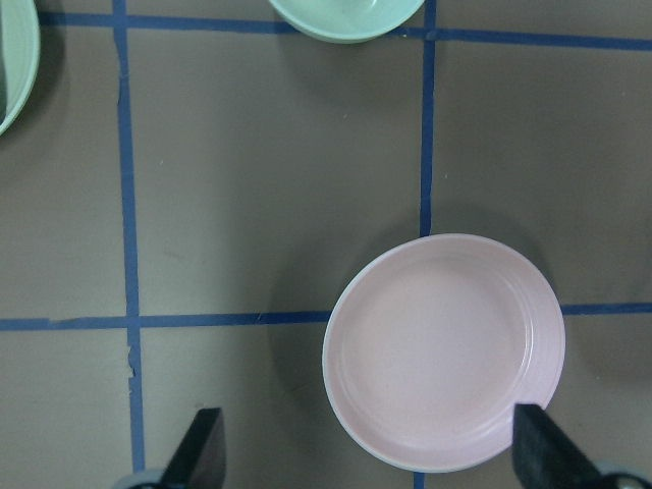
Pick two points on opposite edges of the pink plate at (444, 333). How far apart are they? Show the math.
Physical size ≈ 20.9 cm
Edges: (358, 441), (526, 259)
Apparent size = sqrt((526 - 358)^2 + (441 - 259)^2) = 248 px
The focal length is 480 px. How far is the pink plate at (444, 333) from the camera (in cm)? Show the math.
Depth = focal length * physical size / apparent size = 480 * 20.9 / 248 = 40.5 cm
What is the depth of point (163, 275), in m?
0.396
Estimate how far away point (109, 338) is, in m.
0.397
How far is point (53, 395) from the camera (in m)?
0.398
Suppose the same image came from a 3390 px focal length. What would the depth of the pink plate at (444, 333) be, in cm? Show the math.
Depth = focal length * physical size / apparent size = 3390 * 20.9 / 248 = 285.7 cm
